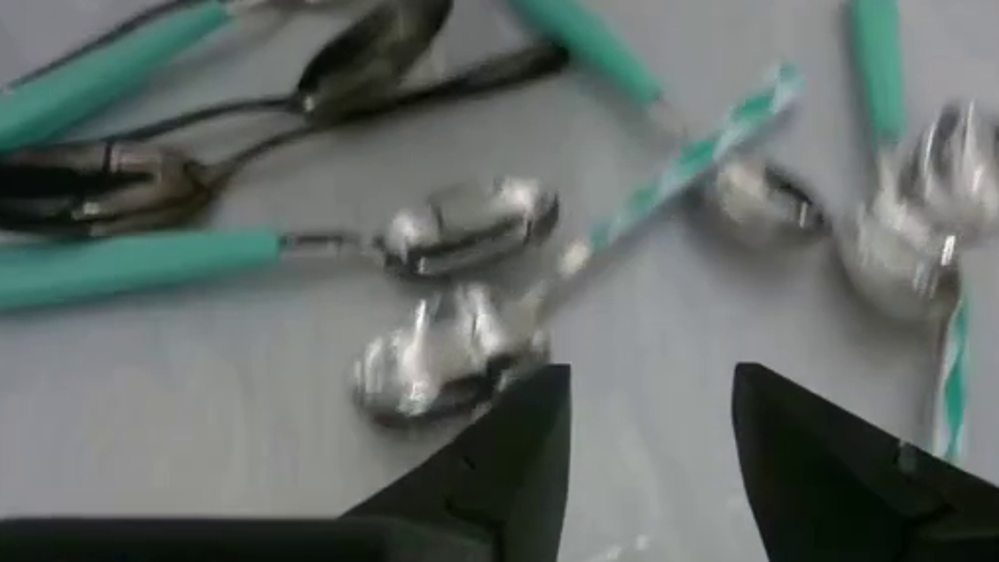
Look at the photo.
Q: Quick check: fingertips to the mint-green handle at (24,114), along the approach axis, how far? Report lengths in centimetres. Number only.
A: 11.6
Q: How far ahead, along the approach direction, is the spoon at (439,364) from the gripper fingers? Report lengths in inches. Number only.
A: 1.9
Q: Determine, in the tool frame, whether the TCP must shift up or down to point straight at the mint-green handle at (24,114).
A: up
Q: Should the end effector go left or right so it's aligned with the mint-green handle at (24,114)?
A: left
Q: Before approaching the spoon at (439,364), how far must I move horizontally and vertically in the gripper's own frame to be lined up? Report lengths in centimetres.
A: 4.8 to the left; 2.1 down
